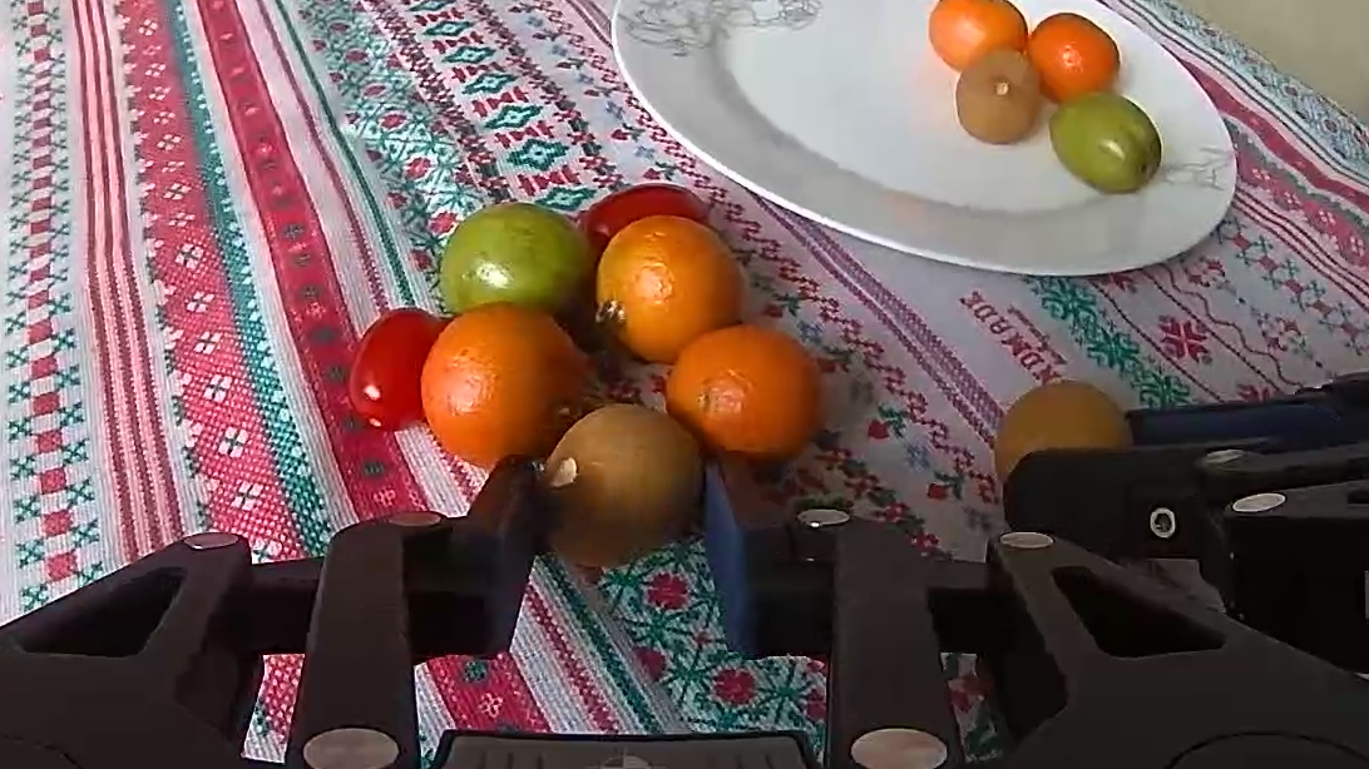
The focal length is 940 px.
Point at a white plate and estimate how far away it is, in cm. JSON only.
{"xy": [775, 48], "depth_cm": 29.6}
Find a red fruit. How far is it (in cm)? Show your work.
Pixel: (385, 387)
Edges: (378, 429), (408, 308)
Apparent size = √((408 - 378)² + (429 - 308)²) = 125 px
True size ≈ 2.5 cm
Depth = focal length × true size / apparent size = 940 × 2.5 / 125 = 18.8 cm
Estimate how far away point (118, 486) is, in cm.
16.4
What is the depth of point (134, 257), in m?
0.210
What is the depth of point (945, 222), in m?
0.226
